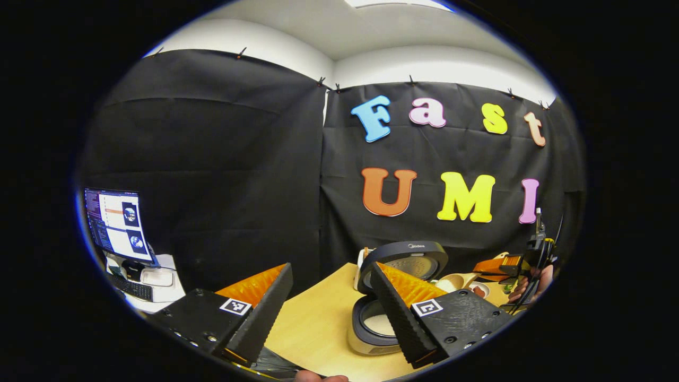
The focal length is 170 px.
Prompt: Of the spot at pixel (x=264, y=247) and the spot at pixel (x=295, y=263), which has the smaller depth? Use a full sentence.
Response: In this photo, of the spot at pixel (x=264, y=247) and the spot at pixel (x=295, y=263), the one closer to the camera is the spot at pixel (x=264, y=247).

Prompt: Of the spot at pixel (x=416, y=312) and the spot at pixel (x=435, y=235), which has the smaller depth? Use a full sentence.
Response: In this photo, of the spot at pixel (x=416, y=312) and the spot at pixel (x=435, y=235), the one closer to the camera is the spot at pixel (x=416, y=312).

Prompt: In this picture, how far from the camera is the spot at pixel (x=481, y=163)? Round it. Use a full sentence.
Response: From where the picture was taken, the spot at pixel (x=481, y=163) is about 26 inches away.

Prompt: What's the depth of the spot at pixel (x=259, y=246) in this frame? Round it. Use a full sentence.
Response: The camera sees the spot at pixel (x=259, y=246) at a depth of 30 inches.

Prompt: From the camera, how far is the spot at pixel (x=446, y=137)? Round it. Use a full sentence.
Response: The spot at pixel (x=446, y=137) is at a depth of 29 inches.

Prompt: So how far is the spot at pixel (x=295, y=263) from the spot at pixel (x=481, y=163)? Round it. Use a full sentence.
Response: Measured point to point, the spot at pixel (x=295, y=263) and the spot at pixel (x=481, y=163) are 50 inches apart.

Prompt: I want to know how far the spot at pixel (x=416, y=312) is from the spot at pixel (x=264, y=247). Round it. Use a full sentence.
Response: Taking depth into account, the spot at pixel (x=416, y=312) and the spot at pixel (x=264, y=247) are 35 inches apart.

Prompt: In three-dimensional space, how far apart are the spot at pixel (x=259, y=246) and the spot at pixel (x=435, y=235)? Round it. Use a full sentence.
Response: The Euclidean distance from the spot at pixel (x=259, y=246) to the spot at pixel (x=435, y=235) measures 37 inches.

